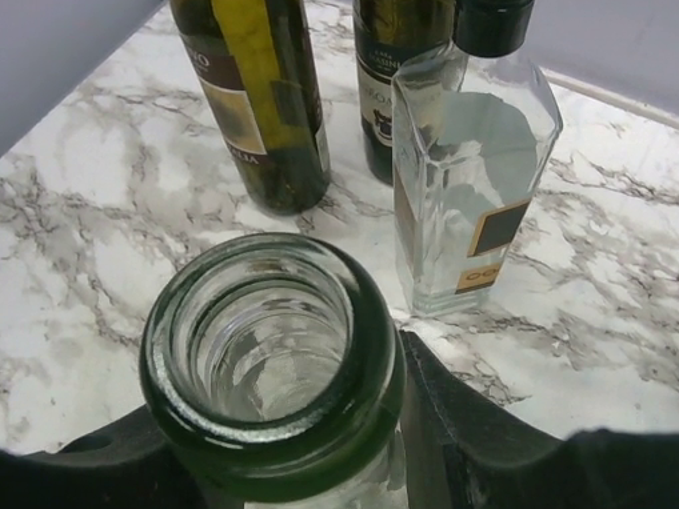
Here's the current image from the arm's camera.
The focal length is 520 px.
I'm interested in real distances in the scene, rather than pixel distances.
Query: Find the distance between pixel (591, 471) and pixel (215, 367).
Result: The distance separating pixel (591, 471) and pixel (215, 367) is roughly 9.1 centimeters.
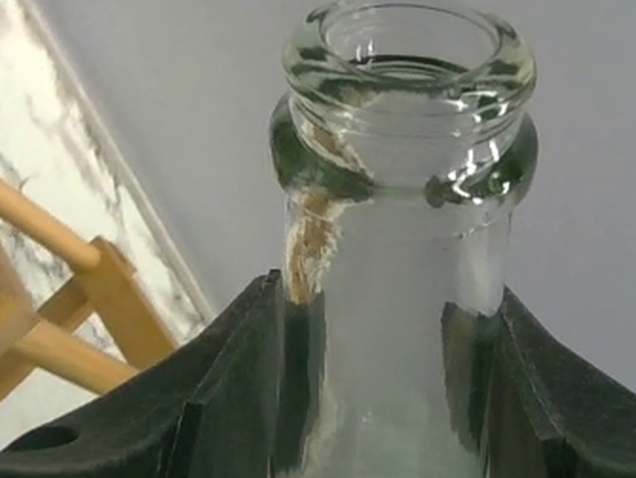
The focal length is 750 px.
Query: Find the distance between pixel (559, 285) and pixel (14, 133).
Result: The distance separating pixel (559, 285) and pixel (14, 133) is roughly 44.2 centimeters.
